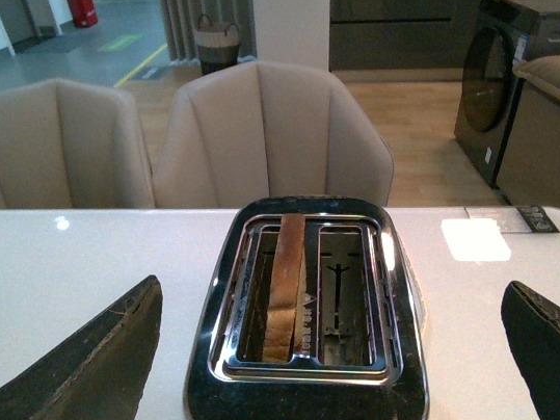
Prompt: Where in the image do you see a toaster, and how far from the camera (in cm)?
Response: (305, 331), 27.5 centimetres

